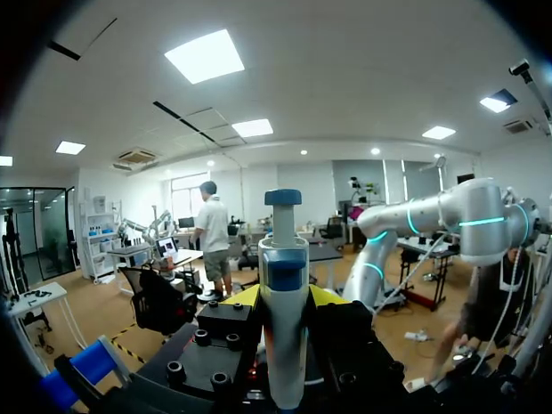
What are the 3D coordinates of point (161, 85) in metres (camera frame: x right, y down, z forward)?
(-1.223, -1.310, 1.422)

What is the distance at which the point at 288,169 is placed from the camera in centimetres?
527.4

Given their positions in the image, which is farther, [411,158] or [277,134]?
[411,158]

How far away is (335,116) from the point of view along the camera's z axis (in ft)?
8.731

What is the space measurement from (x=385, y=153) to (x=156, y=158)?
5.700 meters

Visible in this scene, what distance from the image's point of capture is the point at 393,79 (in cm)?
148.0

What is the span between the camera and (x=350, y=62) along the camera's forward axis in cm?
136.2

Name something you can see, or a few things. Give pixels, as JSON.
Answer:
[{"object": "pipette", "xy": [281, 277]}]

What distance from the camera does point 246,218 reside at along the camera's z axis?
535.4 cm

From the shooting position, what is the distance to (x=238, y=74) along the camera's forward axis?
61.98 inches

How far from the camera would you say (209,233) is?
2.043m

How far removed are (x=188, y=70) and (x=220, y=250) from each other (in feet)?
6.464

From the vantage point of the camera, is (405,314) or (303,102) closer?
(405,314)

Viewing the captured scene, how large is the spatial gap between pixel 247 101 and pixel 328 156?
307.7 cm

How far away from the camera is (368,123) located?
9.241 feet

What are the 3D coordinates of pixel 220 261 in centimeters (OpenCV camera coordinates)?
(-66.5, 63.9, 211.6)

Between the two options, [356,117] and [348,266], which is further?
[348,266]

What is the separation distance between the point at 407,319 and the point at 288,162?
467.3 cm
